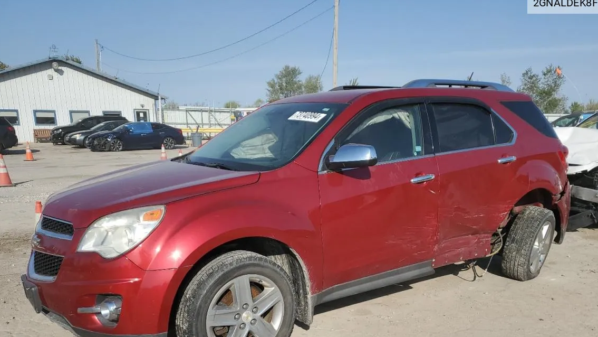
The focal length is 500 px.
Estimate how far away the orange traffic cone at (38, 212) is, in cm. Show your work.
Edges: (37, 199), (37, 222)
Actual size ≈ 27.1 cm
Apparent size = 222 - 199 = 23 px
Distance = focal length · actual size / apparent size = 500 · 27.1 / 23 = 589.1 cm
